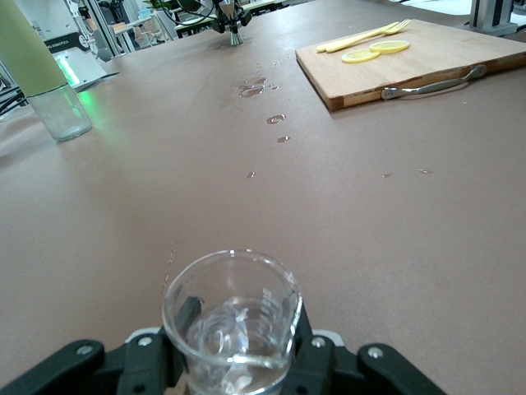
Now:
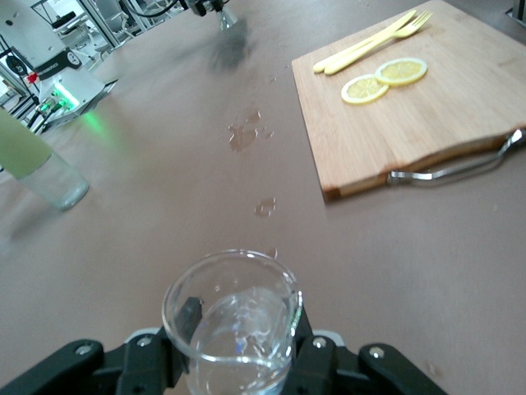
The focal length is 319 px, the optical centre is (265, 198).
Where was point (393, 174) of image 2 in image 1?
[386, 88]
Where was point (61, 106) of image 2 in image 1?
hidden
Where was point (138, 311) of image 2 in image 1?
[152, 181]
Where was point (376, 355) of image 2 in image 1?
on the gripper
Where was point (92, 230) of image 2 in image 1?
[96, 147]
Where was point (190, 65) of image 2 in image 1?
[195, 61]
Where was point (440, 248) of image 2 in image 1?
[426, 122]
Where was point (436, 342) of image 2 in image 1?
[427, 160]
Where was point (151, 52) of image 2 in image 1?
[154, 57]
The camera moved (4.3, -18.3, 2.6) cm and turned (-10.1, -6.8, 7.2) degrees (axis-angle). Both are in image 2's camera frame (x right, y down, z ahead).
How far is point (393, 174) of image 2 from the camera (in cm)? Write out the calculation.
Same point in image 1: (386, 88)
Lens distortion: small
Without the rotation = (386, 88) rotated by (10.1, 6.8, -7.2) degrees = (424, -8)
Disparity in y = -8 − 174 = -182 px
Pixels from centre = -8 − 198 = -206 px
Depth = (focal length × move down − pixels from centre × move ahead) / disparity = (319 × (-18.3) − (-206) × 2.6) / (-182) = (-5837.7 − (-535.6)) / (-182) = -5302.1 / (-182) = 29.1 cm
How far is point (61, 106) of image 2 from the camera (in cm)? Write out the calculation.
Same point in image 1: hidden, so can't triangulate
Depth ≈ 95.5 cm
